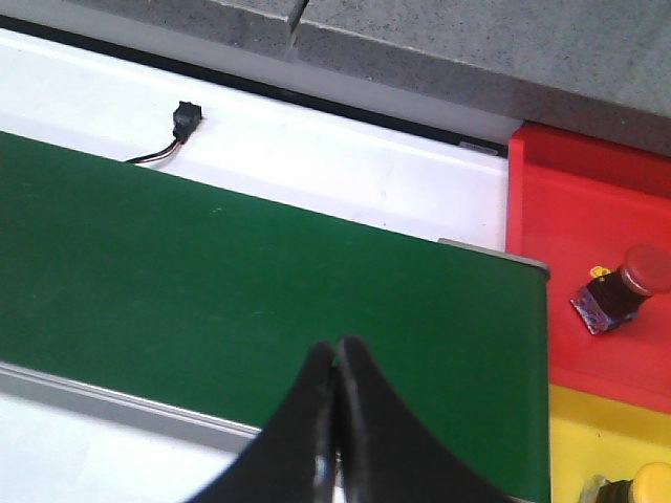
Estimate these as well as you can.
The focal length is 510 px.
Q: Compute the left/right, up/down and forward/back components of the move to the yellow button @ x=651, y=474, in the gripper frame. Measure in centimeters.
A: Right by 16.6 centimeters; down by 14.3 centimeters; forward by 11.8 centimeters
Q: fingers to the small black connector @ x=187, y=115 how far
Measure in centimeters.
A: 40.4 centimeters
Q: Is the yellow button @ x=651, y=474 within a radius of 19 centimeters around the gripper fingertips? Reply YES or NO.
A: NO
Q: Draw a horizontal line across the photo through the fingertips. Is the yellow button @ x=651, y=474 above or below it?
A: Below
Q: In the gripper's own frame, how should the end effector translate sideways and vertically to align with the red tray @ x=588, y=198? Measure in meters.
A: Right by 0.234 meters; down by 0.064 meters
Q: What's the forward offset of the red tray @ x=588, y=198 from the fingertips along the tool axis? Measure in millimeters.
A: 373 millimeters
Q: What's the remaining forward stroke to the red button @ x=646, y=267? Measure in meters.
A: 0.227 meters
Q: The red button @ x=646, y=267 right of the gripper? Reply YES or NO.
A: YES
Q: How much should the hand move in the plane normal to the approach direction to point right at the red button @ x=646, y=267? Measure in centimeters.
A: Right by 20.8 centimeters; down by 7.1 centimeters
